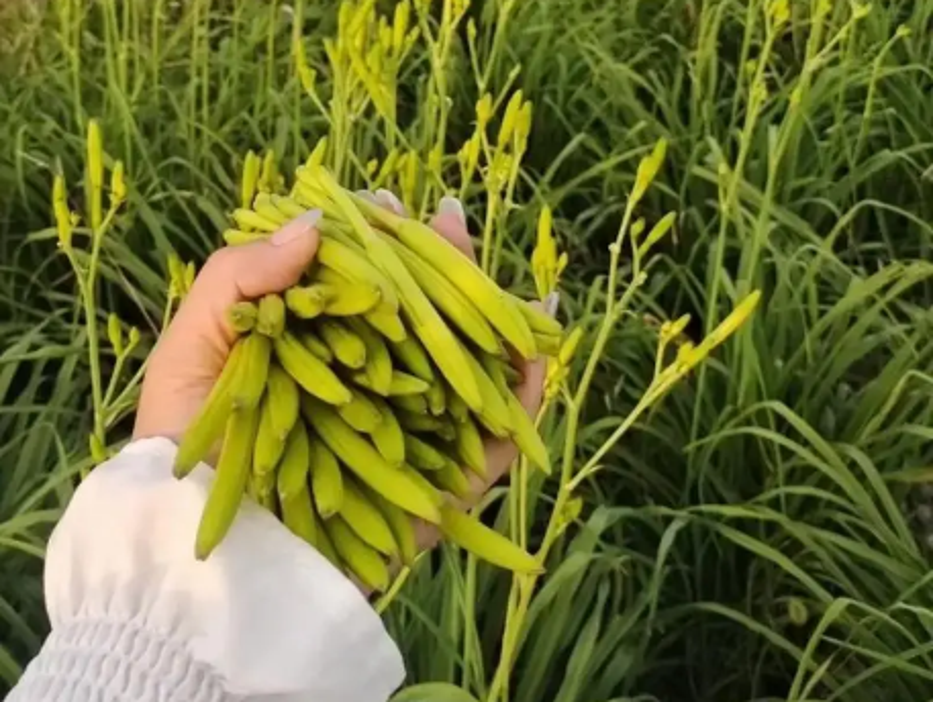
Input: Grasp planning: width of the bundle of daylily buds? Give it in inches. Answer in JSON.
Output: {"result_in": 4.7}
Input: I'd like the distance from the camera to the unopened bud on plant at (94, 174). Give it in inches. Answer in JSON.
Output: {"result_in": 46.3}
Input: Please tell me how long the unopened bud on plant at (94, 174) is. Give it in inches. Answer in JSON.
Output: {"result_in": 2.3}
